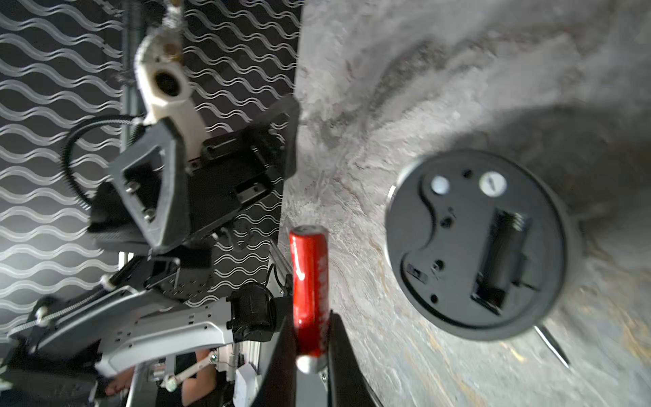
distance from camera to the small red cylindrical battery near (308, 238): 7.3 centimeters
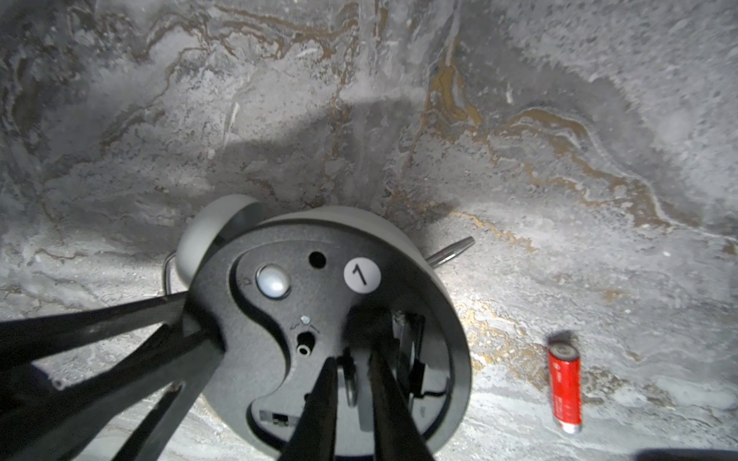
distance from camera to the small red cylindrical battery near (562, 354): 13.6 centimeters
